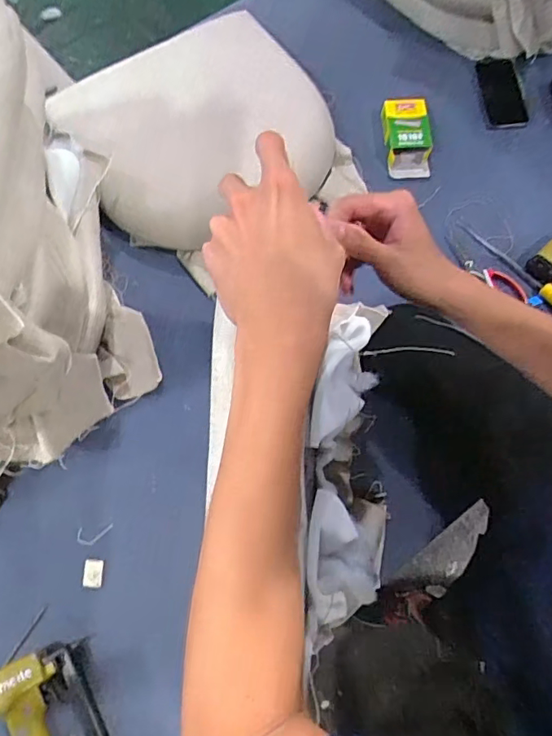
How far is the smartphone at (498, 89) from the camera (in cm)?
95.1
